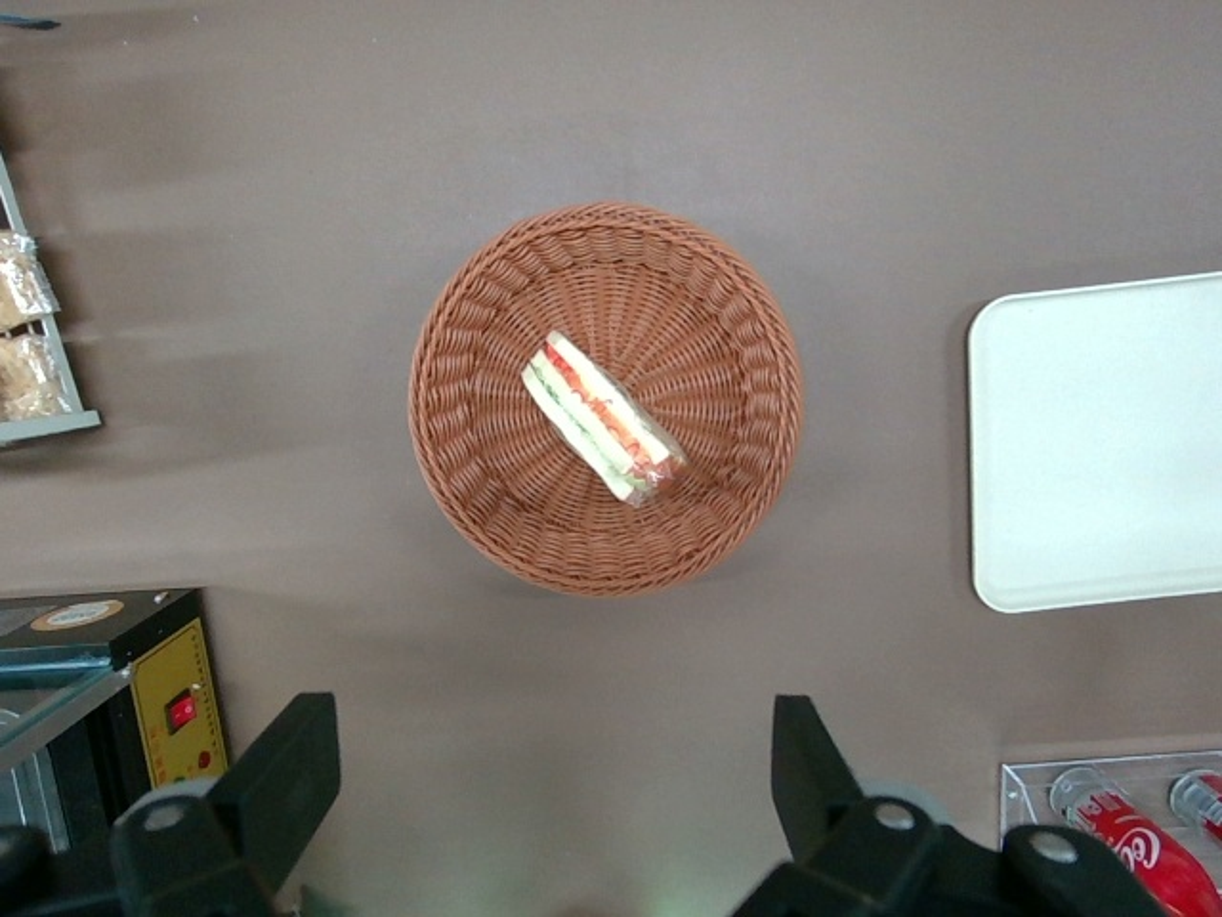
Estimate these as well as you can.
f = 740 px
1. Which side of the frame, right or left, holds the empty tray at x=1108, y=533?
right
2. If this photo were printed on thin paper and viewed from the back against a light, which side would the empty tray at x=1108, y=533 be on, left or right?
left
